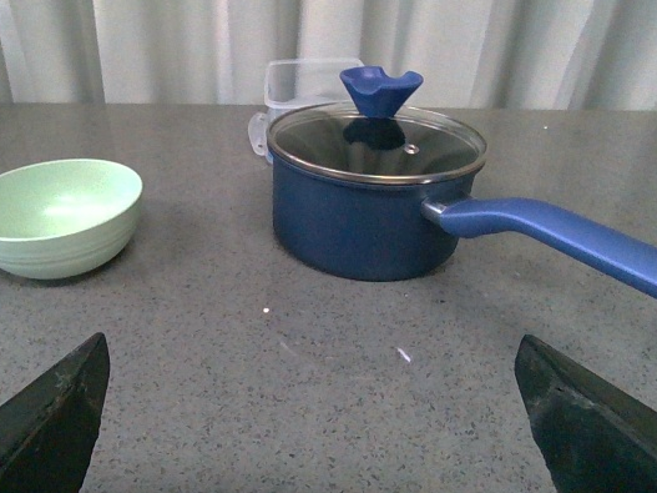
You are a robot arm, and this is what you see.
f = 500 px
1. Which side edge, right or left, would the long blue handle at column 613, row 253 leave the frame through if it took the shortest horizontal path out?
right
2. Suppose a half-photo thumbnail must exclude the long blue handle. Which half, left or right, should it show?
left
